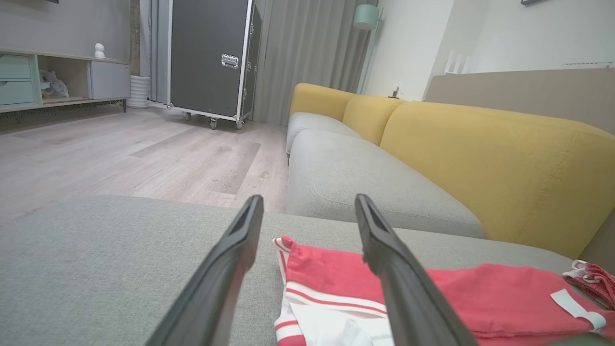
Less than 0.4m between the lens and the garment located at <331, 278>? yes
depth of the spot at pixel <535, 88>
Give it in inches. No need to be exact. It's about 37in away.
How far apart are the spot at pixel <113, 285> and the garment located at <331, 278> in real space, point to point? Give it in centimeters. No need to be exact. Approximately 21cm.
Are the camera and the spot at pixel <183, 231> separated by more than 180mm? yes
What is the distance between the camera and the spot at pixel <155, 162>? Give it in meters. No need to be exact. Roughly 1.40m.
